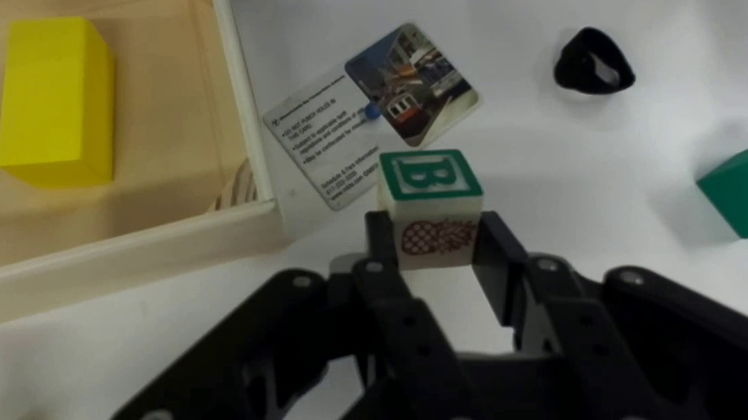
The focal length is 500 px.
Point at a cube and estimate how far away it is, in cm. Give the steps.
Position in the image: (430, 207)
Edge pixels: (428, 150), (433, 267)
Size in the image = sqrt((433 - 428)**2 + (267 - 150)**2) = 117 px
Real size ~ 4.0 cm
Distance from the camera = focal length * real size / size in the image = 500 * 4.0 / 117 = 17.1 cm
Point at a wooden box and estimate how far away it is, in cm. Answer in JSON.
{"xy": [105, 264], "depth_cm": 14.9}
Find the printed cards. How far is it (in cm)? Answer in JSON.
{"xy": [411, 84], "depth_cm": 22.6}
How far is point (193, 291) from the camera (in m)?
0.20
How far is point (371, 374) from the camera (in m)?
0.11
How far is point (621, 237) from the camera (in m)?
0.21
